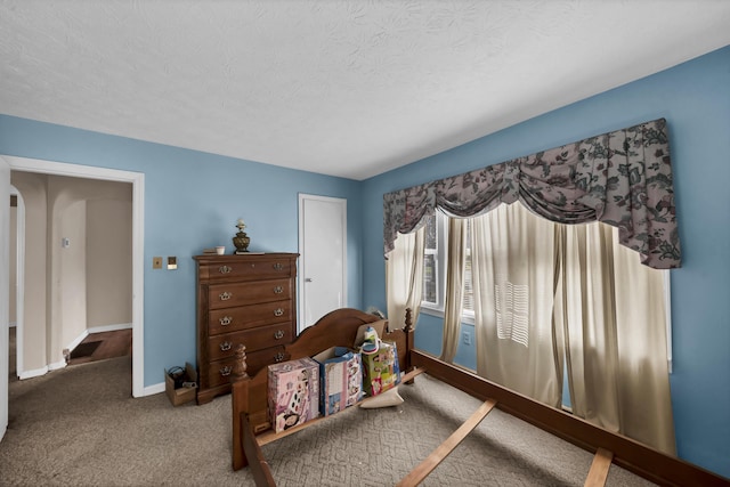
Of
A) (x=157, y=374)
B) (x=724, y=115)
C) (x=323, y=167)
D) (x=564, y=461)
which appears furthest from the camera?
(x=323, y=167)

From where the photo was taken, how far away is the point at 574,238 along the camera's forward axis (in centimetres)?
213

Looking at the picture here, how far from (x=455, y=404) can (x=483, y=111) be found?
243cm

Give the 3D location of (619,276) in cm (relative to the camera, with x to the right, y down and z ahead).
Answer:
(172, 22, 189)

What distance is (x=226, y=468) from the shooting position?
1.75 m

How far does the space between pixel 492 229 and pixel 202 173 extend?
3034mm

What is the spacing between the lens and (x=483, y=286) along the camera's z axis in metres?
2.72

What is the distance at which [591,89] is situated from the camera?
193 cm

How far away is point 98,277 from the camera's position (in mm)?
4715

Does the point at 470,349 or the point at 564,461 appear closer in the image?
the point at 564,461

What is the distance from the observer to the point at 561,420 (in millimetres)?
1671

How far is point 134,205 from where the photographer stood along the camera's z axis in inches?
105

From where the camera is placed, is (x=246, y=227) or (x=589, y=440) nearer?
(x=589, y=440)

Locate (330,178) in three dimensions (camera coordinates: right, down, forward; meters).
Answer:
(-0.50, -0.93, 4.03)

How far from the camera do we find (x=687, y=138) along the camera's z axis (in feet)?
5.38

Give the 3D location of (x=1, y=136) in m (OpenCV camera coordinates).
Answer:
(-2.82, -0.83, 2.18)

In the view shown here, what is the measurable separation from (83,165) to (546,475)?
13.6 ft

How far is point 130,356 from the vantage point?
11.7 feet

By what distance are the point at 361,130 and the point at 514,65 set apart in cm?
128

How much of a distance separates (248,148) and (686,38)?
328cm

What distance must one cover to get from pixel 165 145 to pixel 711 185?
4.18m

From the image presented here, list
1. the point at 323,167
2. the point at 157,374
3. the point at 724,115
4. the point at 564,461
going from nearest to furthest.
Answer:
1. the point at 724,115
2. the point at 564,461
3. the point at 157,374
4. the point at 323,167

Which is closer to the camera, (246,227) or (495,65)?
(495,65)
